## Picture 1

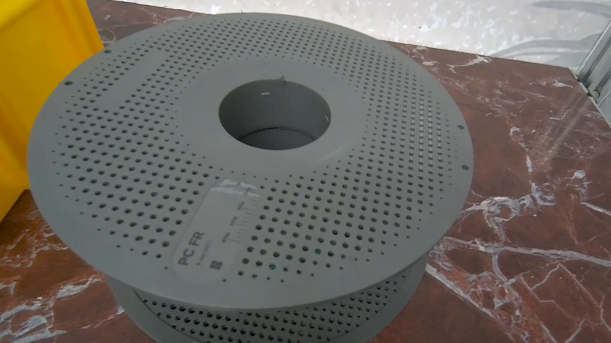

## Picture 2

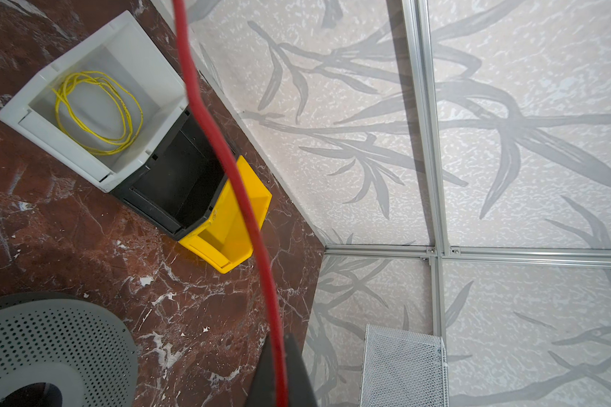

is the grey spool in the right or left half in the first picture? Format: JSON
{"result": "left"}
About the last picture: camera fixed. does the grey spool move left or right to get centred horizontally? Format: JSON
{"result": "right"}
